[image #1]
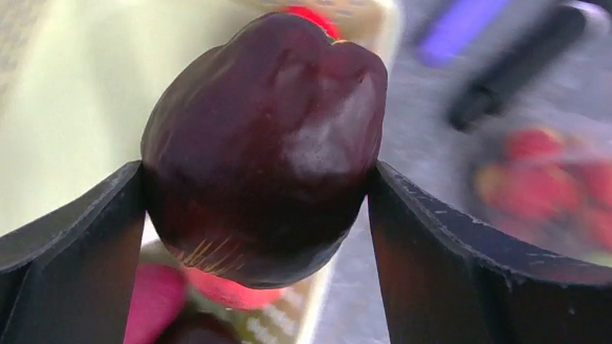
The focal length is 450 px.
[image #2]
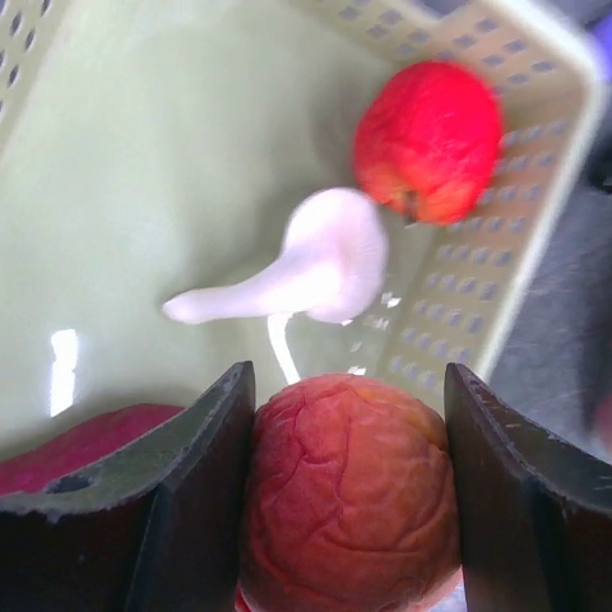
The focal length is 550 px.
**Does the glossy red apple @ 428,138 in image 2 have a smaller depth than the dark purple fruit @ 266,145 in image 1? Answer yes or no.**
No.

